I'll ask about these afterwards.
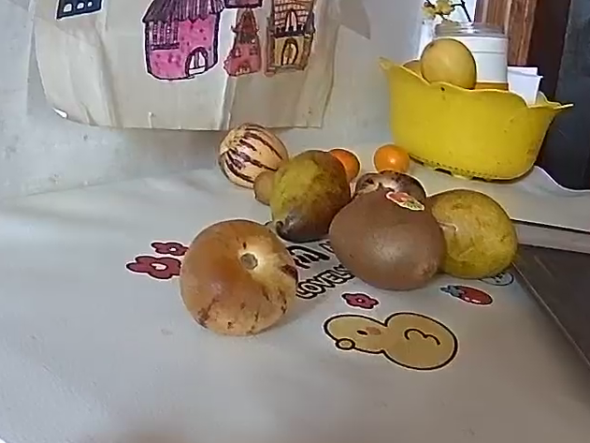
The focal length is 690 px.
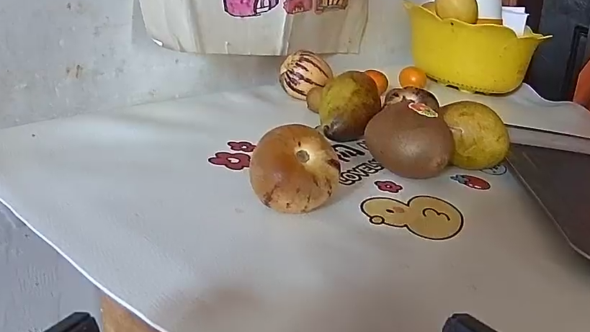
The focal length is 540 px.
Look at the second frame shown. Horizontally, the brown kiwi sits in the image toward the right.
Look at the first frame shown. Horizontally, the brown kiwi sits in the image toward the right.
